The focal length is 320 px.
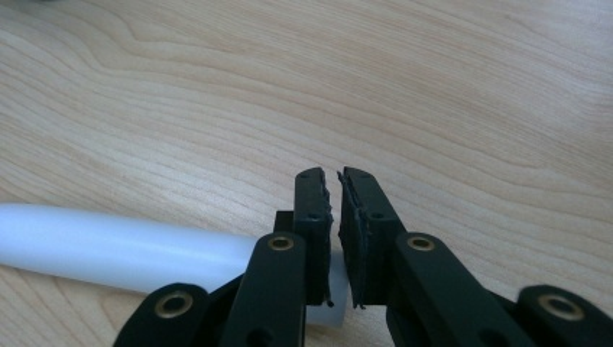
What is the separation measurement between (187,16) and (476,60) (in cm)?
17.0

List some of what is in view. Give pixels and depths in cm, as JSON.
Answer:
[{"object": "white handle", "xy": [123, 245], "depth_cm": 11.3}]

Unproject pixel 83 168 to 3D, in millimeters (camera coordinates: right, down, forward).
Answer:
(-105, -2, 146)

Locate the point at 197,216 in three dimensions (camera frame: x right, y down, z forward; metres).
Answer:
(-0.047, 0.018, 0.134)

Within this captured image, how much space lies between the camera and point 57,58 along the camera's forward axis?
0.18 m

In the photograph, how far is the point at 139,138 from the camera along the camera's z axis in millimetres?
153

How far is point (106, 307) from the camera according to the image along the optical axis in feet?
0.39

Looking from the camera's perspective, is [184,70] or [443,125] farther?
[184,70]

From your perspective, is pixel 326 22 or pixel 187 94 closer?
pixel 187 94

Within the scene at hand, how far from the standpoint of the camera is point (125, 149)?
0.493ft

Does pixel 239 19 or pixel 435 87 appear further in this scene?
pixel 239 19

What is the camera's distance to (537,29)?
0.18 m

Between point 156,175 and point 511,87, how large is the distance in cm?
18.0

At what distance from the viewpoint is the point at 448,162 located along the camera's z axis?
5.60 inches

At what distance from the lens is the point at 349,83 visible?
0.16m

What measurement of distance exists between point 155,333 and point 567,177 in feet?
0.55

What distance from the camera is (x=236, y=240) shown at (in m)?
0.10

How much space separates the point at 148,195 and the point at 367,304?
10.7 centimetres
